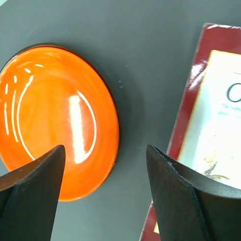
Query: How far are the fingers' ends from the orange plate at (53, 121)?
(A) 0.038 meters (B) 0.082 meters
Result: B
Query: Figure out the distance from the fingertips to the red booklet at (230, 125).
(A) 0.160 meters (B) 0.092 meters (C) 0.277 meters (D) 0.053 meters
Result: B
